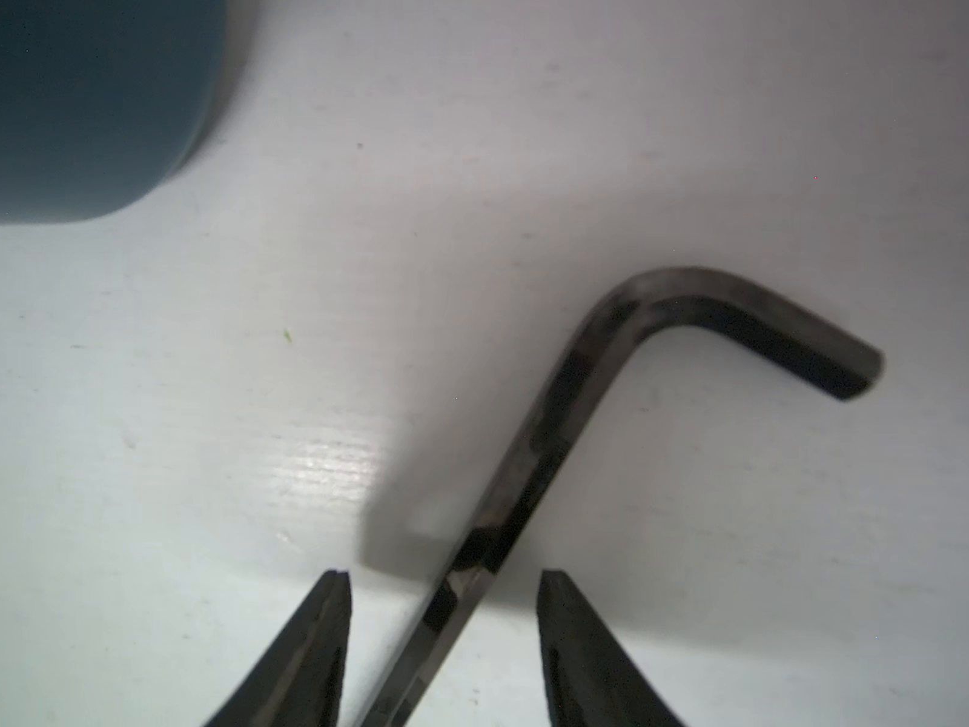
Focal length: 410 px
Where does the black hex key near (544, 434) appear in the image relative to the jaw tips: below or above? above
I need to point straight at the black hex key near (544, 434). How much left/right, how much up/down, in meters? right 0.024, up 0.035
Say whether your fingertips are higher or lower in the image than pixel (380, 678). higher
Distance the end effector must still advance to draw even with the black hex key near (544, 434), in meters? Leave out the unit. 0.011
